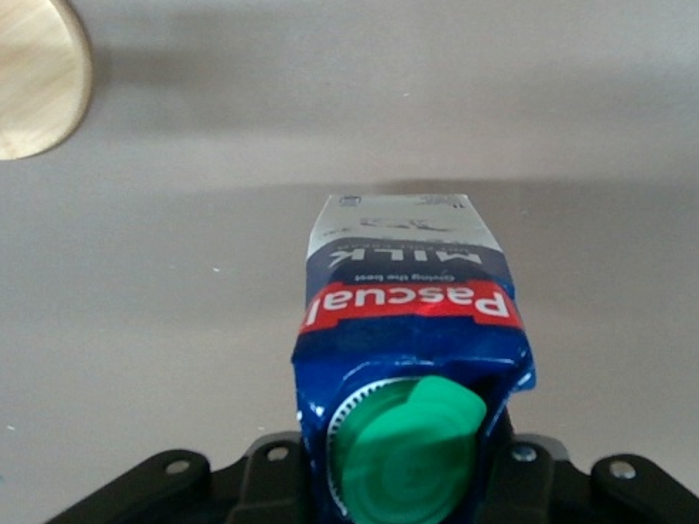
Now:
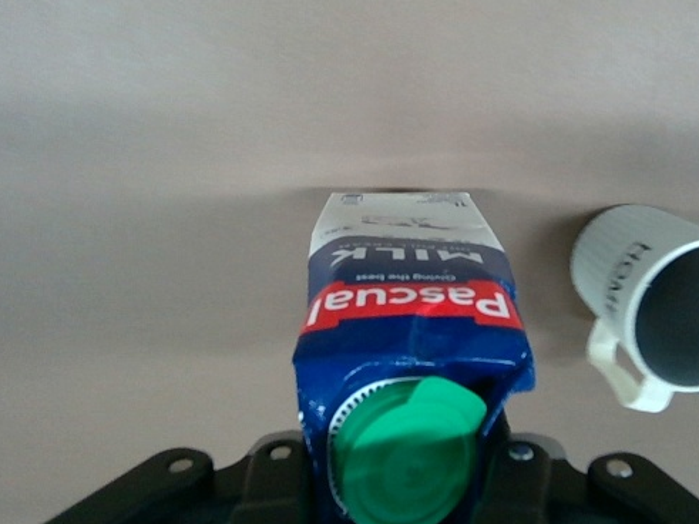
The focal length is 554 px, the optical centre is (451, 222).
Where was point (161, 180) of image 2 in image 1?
[643, 225]
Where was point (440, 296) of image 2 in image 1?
moved
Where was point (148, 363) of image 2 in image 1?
[609, 379]
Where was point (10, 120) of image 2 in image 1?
[530, 183]
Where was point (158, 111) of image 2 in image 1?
[649, 168]
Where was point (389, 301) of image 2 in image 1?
moved
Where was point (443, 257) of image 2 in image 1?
moved
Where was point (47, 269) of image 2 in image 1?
[541, 304]
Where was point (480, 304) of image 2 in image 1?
moved
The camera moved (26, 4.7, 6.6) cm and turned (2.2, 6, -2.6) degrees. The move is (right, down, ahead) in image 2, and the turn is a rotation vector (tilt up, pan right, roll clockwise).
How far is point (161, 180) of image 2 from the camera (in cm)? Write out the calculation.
Match in image 1: (643, 225)
Lens distortion: small
Without the rotation = (643, 225) rotated by (-2.2, -6, 2.6) degrees = (579, 253)
Parallax in x = 579 - 161 = 418 px
Pixels from centre = 579 - 451 = 128 px
Depth = (focal length * move right - pixels from centre * move ahead) / parallax = (554 * 26 - 128 * 6.6) / 418 = (14404 - 844.8) / 418 = 13559.2 / 418 = 32.4 cm
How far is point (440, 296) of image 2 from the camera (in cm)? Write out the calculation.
Match in image 1: it moved, so can't triangulate
Depth: about 13.4 cm
